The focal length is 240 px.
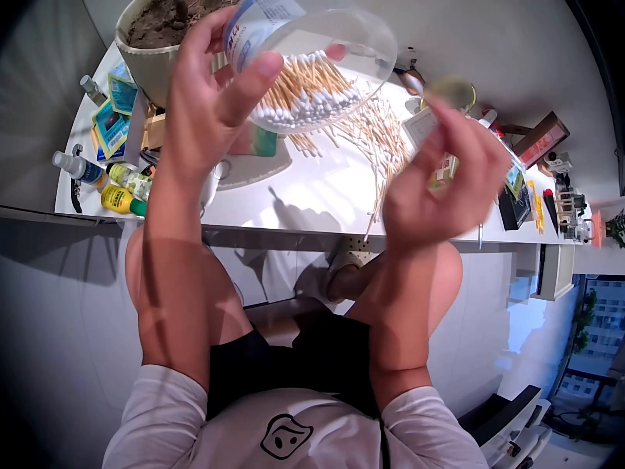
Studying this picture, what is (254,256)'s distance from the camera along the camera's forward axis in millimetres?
671

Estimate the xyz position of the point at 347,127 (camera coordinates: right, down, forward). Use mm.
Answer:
(55, -171, 355)

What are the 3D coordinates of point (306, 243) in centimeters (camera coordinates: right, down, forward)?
(-2.9, 4.2, 112.9)

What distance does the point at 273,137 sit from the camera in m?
0.321

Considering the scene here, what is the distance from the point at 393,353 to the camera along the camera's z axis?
0.243 metres

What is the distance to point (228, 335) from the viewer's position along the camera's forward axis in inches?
10.96

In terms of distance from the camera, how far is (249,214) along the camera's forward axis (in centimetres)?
31.9

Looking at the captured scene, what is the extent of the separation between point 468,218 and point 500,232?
0.525 metres

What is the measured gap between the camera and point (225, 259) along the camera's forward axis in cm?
64.0

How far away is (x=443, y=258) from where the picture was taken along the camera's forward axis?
0.304m

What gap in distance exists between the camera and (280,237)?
3.649 feet

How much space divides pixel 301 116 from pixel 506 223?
56.8 cm

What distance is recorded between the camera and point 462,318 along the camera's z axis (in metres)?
0.907

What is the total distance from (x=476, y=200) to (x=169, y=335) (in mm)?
256

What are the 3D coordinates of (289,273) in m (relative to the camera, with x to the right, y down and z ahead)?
(-0.068, 0.116, 0.702)

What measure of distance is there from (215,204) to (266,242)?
0.805m
